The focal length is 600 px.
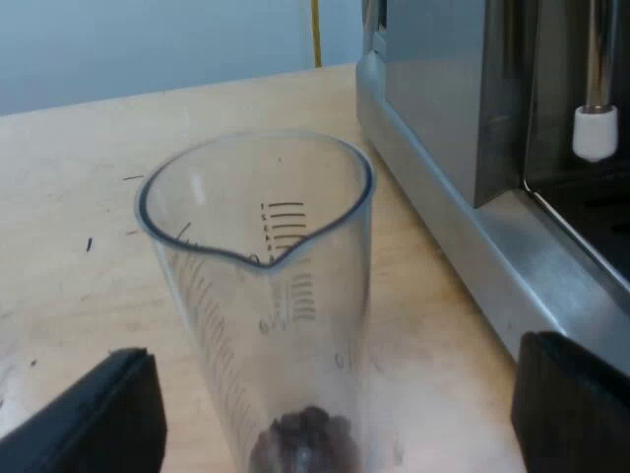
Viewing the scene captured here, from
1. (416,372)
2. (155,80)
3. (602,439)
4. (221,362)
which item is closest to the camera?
(602,439)

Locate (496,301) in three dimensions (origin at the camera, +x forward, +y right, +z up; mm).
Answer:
(211, 61, -18)

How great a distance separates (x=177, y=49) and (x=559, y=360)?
93.9cm

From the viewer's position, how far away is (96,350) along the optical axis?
25.3cm

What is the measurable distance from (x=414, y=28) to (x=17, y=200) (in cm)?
25.2

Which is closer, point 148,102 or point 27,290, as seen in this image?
point 27,290

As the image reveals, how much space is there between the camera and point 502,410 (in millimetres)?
214

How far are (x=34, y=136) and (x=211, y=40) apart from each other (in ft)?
1.854

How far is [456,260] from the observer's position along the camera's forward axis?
0.803 feet

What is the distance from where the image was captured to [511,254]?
7.95 inches

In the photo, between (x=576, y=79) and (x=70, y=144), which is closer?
(x=576, y=79)

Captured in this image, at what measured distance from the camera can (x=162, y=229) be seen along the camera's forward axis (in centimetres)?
13.1

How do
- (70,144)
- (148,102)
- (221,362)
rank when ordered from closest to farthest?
(221,362) < (70,144) < (148,102)

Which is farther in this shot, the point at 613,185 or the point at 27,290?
the point at 27,290

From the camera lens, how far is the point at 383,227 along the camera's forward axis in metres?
0.309

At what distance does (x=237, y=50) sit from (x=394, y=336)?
0.810 metres

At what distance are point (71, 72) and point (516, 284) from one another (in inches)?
35.61

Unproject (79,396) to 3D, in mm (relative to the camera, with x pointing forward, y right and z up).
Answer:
(94, -38, -23)

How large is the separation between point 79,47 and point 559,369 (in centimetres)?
96.4

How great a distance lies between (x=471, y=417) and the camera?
213mm

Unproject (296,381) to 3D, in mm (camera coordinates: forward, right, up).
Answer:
(139, -6, -30)

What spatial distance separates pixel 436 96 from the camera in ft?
0.802

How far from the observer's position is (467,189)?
0.229 m
